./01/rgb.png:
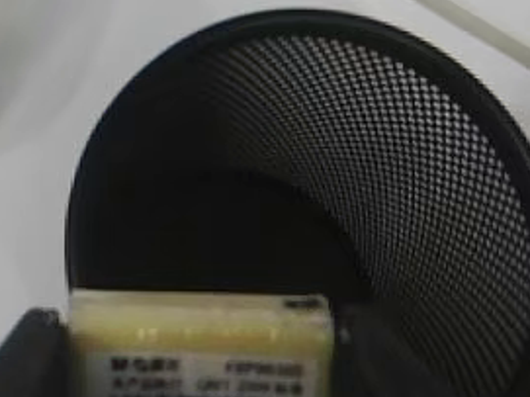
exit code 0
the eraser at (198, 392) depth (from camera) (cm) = 11
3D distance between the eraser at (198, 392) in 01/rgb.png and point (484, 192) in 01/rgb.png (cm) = 8
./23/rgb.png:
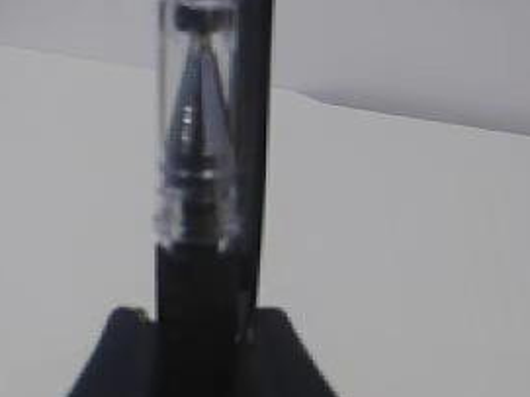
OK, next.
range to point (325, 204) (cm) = 73
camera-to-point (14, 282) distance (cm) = 62
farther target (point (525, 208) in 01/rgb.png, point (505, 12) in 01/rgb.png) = point (505, 12) in 01/rgb.png
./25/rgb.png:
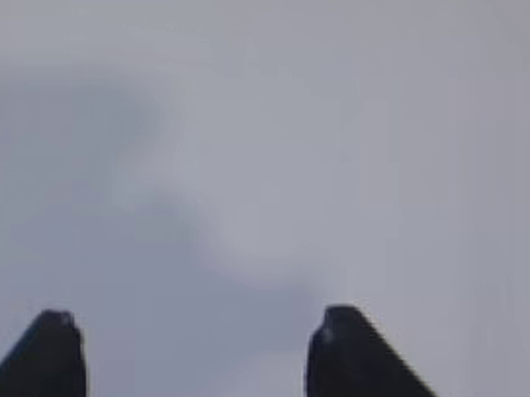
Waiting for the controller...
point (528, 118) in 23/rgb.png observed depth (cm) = 89
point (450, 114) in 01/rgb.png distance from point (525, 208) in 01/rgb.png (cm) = 2
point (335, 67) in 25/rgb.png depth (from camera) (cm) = 38
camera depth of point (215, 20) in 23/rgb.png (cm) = 11
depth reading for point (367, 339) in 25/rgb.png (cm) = 11
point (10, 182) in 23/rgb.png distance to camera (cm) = 76
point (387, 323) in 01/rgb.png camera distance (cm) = 24
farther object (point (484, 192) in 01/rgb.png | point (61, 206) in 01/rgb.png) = point (61, 206) in 01/rgb.png
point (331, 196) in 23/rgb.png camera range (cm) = 74
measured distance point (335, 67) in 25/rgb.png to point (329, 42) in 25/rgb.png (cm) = 1
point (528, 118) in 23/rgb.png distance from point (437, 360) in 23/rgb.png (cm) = 41
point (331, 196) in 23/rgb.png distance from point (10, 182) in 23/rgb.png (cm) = 25
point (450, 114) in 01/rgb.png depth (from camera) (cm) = 18
